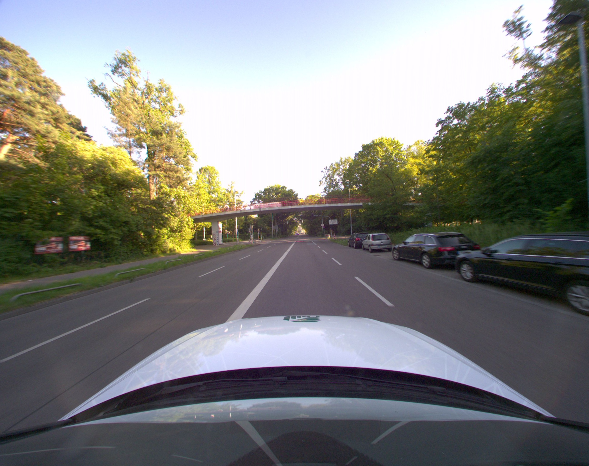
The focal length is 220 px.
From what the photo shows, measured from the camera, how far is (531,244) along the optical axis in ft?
16.5

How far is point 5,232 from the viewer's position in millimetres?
10949

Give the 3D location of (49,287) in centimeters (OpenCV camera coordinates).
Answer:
(-798, 177, 705)

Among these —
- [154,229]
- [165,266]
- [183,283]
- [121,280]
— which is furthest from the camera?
[154,229]

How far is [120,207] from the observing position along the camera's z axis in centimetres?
1473

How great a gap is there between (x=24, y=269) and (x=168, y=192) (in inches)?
454

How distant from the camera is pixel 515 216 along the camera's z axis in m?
11.6

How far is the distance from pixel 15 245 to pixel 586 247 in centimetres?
1909

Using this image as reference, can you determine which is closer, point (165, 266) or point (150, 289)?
point (150, 289)

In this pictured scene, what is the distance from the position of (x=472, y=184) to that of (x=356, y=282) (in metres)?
13.3

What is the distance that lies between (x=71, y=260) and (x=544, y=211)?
23.5 meters

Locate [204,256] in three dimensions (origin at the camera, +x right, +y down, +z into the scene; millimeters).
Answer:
(-7266, 1861, 17041)

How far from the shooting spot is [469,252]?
22.3ft

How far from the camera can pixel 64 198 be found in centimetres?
1309

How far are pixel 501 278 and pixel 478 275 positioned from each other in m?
0.79

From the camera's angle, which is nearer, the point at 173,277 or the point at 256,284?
the point at 256,284

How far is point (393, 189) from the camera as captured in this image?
89.5 ft

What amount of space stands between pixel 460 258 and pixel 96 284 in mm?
12647

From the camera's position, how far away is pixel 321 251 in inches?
706

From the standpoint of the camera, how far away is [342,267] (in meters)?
9.61

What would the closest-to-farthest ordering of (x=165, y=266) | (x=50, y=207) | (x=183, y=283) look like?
(x=183, y=283) → (x=165, y=266) → (x=50, y=207)

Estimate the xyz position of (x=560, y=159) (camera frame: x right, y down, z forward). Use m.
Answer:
(12.10, -3.26, 10.17)
